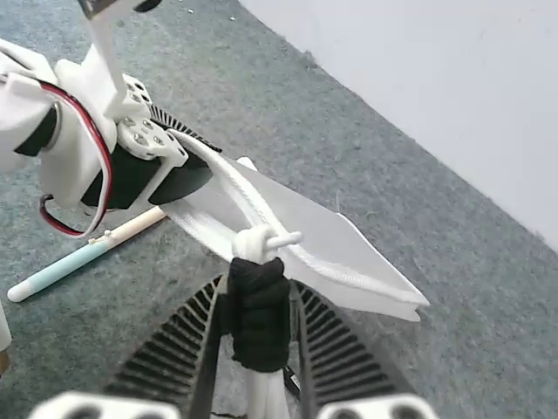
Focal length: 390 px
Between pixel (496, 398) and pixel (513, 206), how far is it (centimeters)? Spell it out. Twenty-three centimetres.
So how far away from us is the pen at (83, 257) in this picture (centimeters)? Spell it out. Thirty-one centimetres.
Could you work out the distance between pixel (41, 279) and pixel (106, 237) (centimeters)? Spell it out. Six centimetres.
